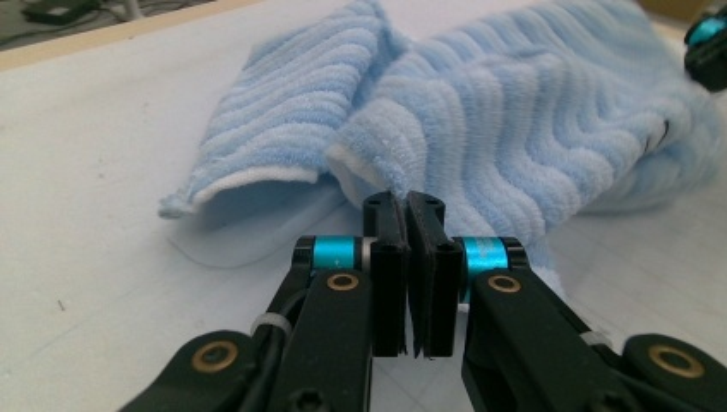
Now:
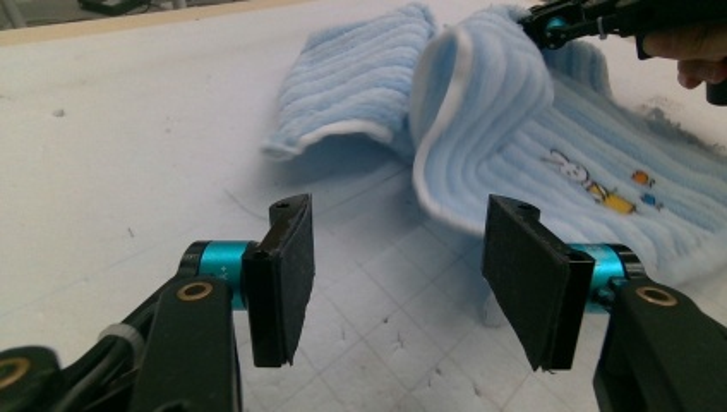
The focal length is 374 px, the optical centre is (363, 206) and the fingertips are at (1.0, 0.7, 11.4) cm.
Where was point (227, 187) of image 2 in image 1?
[169, 236]
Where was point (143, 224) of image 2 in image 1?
[75, 293]
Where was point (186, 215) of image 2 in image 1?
[124, 275]
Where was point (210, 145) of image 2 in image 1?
[148, 187]
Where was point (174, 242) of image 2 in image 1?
[112, 311]
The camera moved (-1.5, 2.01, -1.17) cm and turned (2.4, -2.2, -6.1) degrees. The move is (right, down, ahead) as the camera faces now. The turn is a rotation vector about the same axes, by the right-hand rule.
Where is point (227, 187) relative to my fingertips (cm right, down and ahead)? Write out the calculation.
Same point in image 1: (169, 236)
Lens distortion: small
Without the rotation = (169, 236) rotated by (-2.4, 2.2, 6.1) degrees = (183, 231)
Parallax in x = 183 - 227 = -44 px
Pixels from centre = 183 - 363 = -180 px
Depth = (focal length * move right - pixels from centre * move ahead) / parallax = (374 * (-1.5) - (-180) * (-1.17)) / (-44) = (-561 - 210.6) / (-44) = -771.6 / (-44) = 17.5 cm
Right of the camera = (x - centre x) * depth / focal length = (227 - 363) * 17.5 / 374 = -6.4 cm
Down from the camera = (y - centre y) * depth / focal length = (187 - 206) * 17.5 / 374 = -0.9 cm
Offset = (right, down, depth) - fingertips = (-6.4, -0.9, 17.5) - (1.0, 0.7, 11.4) = (-7.4, -1.6, 6.1) cm
Between the fingers? no
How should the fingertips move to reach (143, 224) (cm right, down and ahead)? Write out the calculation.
Same point in image 1: (75, 293)
Lens distortion: small
Without the rotation = (75, 293) rotated by (-2.4, 2.2, 6.1) degrees = (87, 277)
Parallax in x = 87 - 143 = -56 px
Pixels from centre = 87 - 363 = -276 px
Depth = (focal length * move right - pixels from centre * move ahead) / parallax = (374 * (-1.5) - (-276) * (-1.17)) / (-56) = (-561 - 322.92) / (-56) = -883.92 / (-56) = 15.8 cm
Right of the camera = (x - centre x) * depth / focal length = (143 - 363) * 15.8 / 374 = -9.3 cm
Down from the camera = (y - centre y) * depth / focal length = (224 - 206) * 15.8 / 374 = 0.8 cm
Offset = (right, down, depth) - fingertips = (-9.3, 0.8, 15.8) - (1.0, 0.7, 11.4) = (-10.3, 0.1, 4.4) cm
Between the fingers? no
